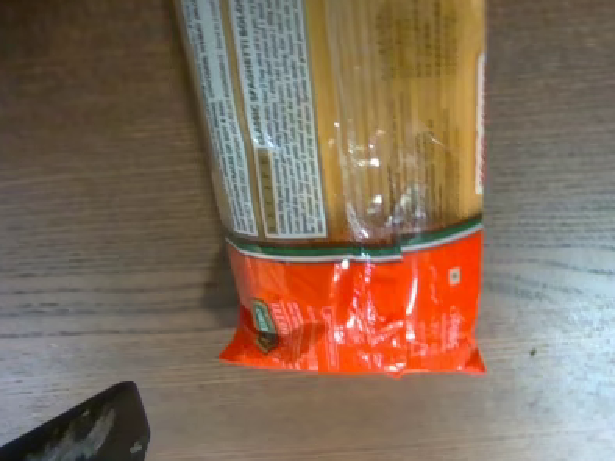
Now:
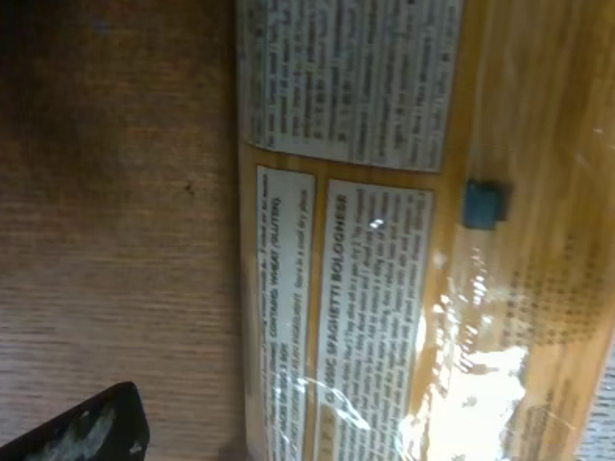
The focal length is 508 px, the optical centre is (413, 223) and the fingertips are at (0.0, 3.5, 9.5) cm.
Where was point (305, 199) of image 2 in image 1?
out of view
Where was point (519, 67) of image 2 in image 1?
out of view
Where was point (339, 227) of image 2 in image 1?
out of view
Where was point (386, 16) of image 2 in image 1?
out of view
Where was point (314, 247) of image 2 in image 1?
[223, 12]
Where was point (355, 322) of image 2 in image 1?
[264, 69]
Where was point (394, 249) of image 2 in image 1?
[278, 1]
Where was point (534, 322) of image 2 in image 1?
[402, 57]
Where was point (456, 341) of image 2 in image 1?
[343, 77]
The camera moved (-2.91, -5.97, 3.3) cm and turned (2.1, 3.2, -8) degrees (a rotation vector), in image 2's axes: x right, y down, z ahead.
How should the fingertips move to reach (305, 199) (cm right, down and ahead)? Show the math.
Same point in image 1: out of view, so can't triangulate
Depth ≈ 9.1 cm
Right of the camera = (x − centre x) × depth ÷ focal length = (305 − 413) × 9.1 ÷ 508 = -1.9 cm
Down from the camera = (y − centre y) × depth ÷ focal length = (199 − 223) × 9.1 ÷ 508 = -0.4 cm
From the fingertips = (right, down, depth) − fingertips = (-1.9, -0.4, 9.1) − (0.0, 3.5, 9.5) = (-1.9, -3.9, -0.4) cm
Between the fingers? no
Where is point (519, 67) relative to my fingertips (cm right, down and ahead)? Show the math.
Same point in image 1: out of view, so can't triangulate
Depth ≈ 8.4 cm
Right of the camera = (x − centre x) × depth ÷ focal length = (519 − 413) × 8.4 ÷ 508 = 1.8 cm
Down from the camera = (y − centre y) × depth ÷ focal length = (67 − 223) × 8.4 ÷ 508 = -2.6 cm
From the fingertips = (right, down, depth) − fingertips = (1.8, -2.6, 8.4) − (0.0, 3.5, 9.5) = (1.8, -6.1, -1.1) cm
Between the fingers? no
